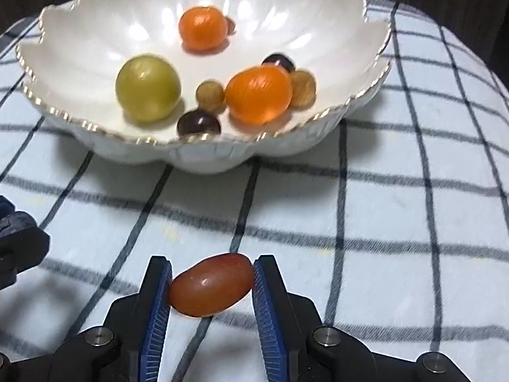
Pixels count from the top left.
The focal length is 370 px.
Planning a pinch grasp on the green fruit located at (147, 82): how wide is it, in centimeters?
Approximately 4.5 centimeters
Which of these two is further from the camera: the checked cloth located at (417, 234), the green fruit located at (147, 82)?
The green fruit
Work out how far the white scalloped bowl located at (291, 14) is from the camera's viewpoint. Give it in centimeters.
Approximately 33.4 centimeters
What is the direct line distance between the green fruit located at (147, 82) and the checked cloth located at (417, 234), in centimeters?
Approximately 20.1 centimeters
